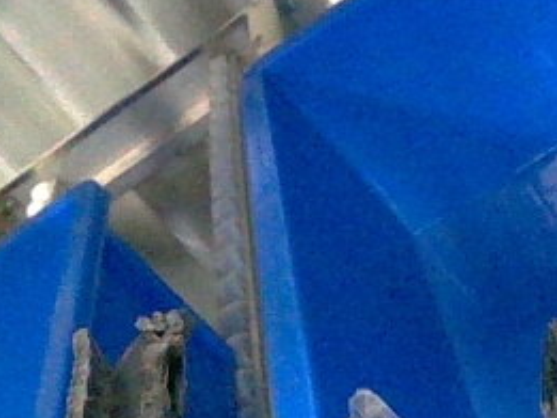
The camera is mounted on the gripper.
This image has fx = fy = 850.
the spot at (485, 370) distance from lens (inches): 20.1
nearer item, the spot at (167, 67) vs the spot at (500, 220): spot at (500, 220)
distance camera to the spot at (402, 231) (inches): 23.6
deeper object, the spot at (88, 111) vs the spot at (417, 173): spot at (88, 111)
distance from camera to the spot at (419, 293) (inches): 21.4
